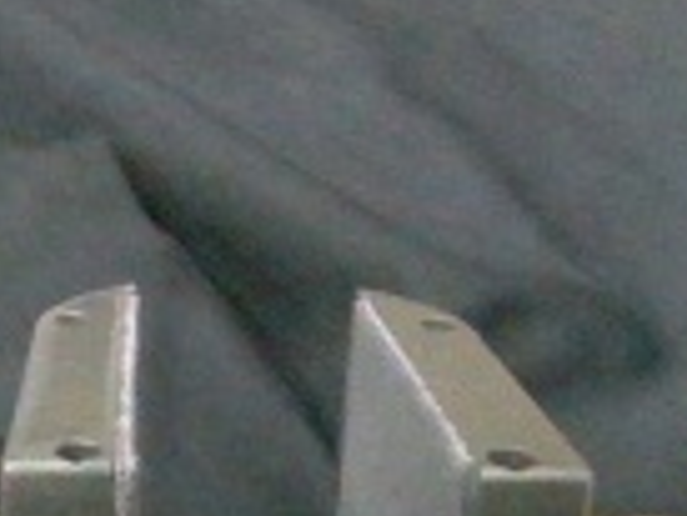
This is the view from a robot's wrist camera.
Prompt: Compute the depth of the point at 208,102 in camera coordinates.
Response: I'd say 21.9 cm.

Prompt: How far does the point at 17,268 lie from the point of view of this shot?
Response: The camera is 18.0 cm from the point at 17,268.

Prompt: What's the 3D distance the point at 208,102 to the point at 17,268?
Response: Just about 5.8 cm.

